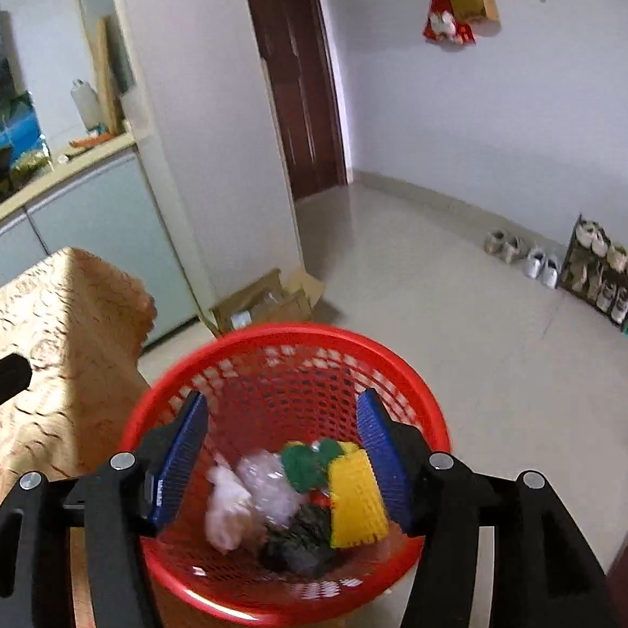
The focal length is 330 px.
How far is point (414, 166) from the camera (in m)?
1.695
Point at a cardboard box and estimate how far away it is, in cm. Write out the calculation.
Position in the image: (265, 301)
Edges: (213, 306), (324, 290)
Size in the image = sqrt((324 - 213)^2 + (306 - 290)^2) = 112 px
True size: about 32.7 cm
Depth = focal length * true size / size in the image = 330 * 32.7 / 112 = 96.3 cm
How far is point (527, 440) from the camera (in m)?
0.704
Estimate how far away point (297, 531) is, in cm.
23.5
